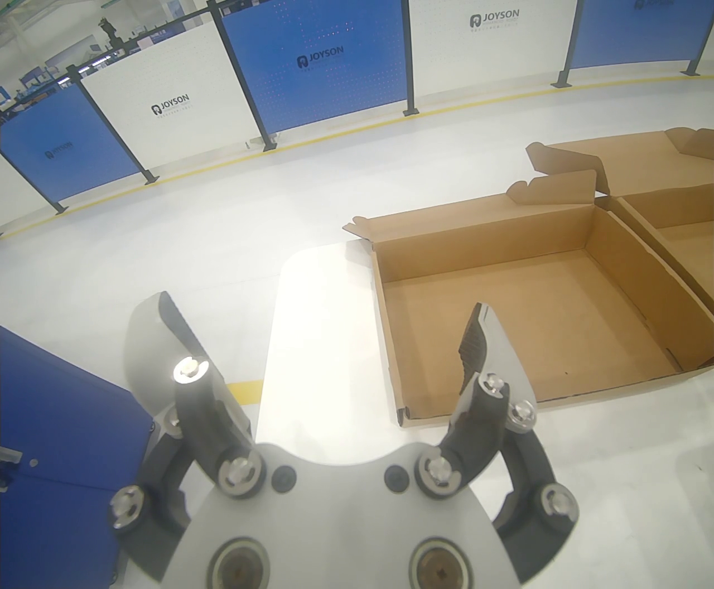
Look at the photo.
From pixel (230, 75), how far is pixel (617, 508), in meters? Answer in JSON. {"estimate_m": 3.300}
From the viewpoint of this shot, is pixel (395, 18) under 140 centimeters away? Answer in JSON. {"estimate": false}
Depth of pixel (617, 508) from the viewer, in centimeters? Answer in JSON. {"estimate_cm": 20.2}
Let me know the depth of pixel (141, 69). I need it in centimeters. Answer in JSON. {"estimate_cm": 219.5}
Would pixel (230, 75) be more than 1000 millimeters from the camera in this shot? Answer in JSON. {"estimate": true}
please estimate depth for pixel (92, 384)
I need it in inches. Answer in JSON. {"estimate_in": 33.1}
